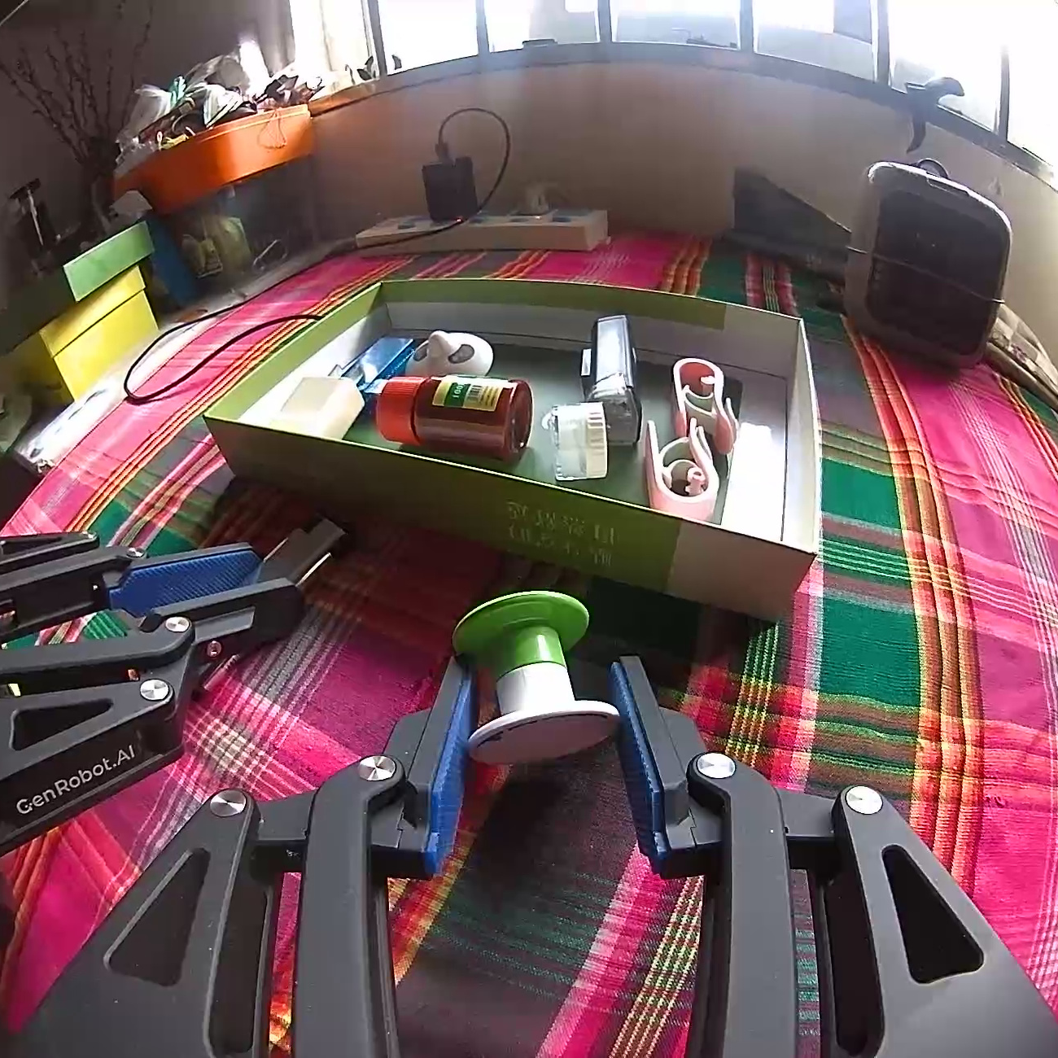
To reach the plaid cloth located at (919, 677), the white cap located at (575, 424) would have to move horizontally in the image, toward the right.
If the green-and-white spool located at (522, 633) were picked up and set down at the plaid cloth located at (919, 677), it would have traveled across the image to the right.
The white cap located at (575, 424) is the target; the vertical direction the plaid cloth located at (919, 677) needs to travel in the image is up.
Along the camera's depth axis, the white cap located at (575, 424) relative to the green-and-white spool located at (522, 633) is farther.
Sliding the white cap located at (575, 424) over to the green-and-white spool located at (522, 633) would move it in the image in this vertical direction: down.
